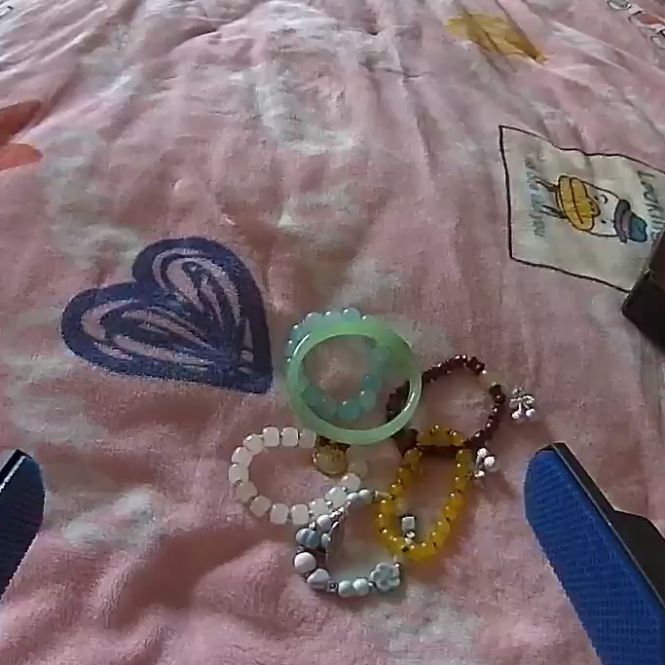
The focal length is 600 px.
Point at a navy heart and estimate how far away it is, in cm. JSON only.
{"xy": [189, 317], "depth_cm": 35.2}
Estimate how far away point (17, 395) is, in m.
0.310
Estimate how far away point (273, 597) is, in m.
0.252
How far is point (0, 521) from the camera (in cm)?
8.9
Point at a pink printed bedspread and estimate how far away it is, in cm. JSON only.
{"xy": [427, 111], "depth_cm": 50.1}
